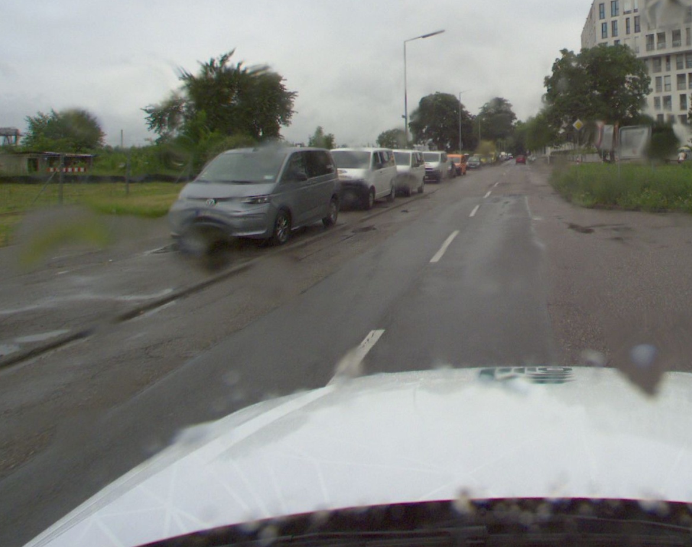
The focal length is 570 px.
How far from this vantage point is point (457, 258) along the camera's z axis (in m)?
8.32

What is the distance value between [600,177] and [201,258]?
10690 mm

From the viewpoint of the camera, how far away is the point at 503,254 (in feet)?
27.7

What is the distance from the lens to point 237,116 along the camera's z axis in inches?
2193

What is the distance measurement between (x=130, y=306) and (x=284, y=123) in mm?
53771

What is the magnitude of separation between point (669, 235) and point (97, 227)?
1281 cm

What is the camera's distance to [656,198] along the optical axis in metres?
13.4

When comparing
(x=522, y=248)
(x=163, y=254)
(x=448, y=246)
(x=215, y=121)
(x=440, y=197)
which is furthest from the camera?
(x=215, y=121)

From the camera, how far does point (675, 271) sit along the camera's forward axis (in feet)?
21.2

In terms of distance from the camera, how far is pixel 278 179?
38.8 ft

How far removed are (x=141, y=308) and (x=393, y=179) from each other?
571 inches

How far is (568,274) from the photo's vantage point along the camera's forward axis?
6807 millimetres

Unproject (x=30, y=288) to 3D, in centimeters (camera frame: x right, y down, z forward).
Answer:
(-391, 6, 925)

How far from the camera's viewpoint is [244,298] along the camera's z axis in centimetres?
770

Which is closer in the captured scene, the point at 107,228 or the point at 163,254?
the point at 163,254

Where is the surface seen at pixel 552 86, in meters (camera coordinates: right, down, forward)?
(19.76, -17.66, 51.84)

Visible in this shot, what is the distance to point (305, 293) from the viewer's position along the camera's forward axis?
7.32 metres

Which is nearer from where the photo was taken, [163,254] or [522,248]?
[522,248]

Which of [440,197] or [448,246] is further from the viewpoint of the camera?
[440,197]

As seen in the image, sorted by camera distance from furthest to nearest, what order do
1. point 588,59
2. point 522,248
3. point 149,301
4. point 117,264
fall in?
point 588,59 → point 117,264 → point 522,248 → point 149,301

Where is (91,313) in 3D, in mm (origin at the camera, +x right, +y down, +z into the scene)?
(-2577, 331, 7487)

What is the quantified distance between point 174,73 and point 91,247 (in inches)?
2041

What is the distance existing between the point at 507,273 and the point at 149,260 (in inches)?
253
